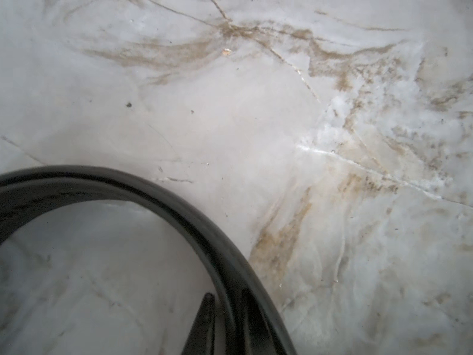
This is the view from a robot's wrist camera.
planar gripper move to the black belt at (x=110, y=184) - 0.05m left, then 0.05m up.
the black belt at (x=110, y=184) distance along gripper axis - 0.02m.
